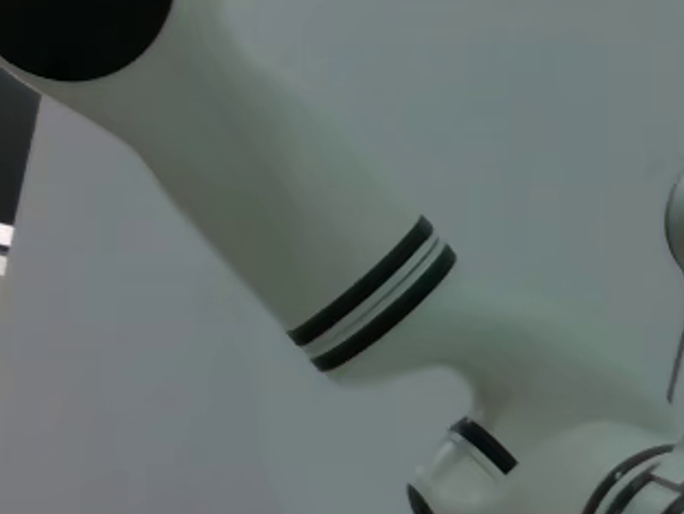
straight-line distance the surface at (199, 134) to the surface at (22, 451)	46 cm
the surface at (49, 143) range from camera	79 cm
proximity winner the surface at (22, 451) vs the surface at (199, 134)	the surface at (199, 134)
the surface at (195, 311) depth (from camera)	77 cm
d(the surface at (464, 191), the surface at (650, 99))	11 cm
